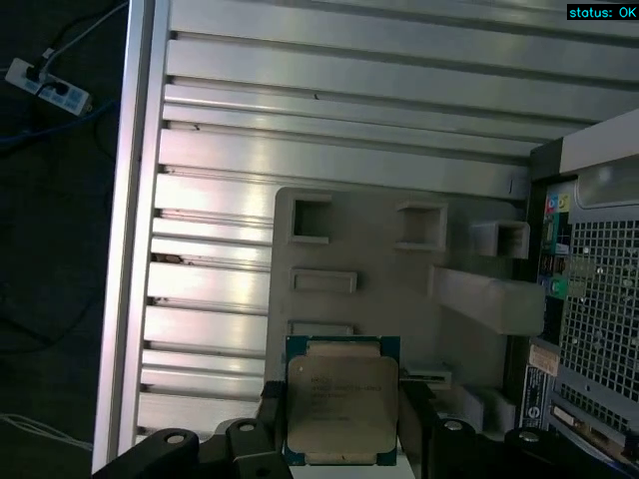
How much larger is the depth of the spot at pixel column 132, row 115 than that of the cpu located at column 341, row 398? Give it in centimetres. approximately 19.6 centimetres
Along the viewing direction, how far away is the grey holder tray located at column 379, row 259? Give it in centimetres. approximately 35.2 centimetres
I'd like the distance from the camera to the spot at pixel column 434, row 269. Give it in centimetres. approximately 34.6 centimetres
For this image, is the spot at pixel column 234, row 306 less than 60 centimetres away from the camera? yep
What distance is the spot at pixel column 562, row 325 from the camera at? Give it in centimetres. approximately 30.7 centimetres
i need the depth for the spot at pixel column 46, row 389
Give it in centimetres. approximately 116.6 centimetres
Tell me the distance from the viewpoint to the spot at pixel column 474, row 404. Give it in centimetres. approximately 32.9 centimetres
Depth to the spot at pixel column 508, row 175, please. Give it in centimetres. approximately 36.0 centimetres
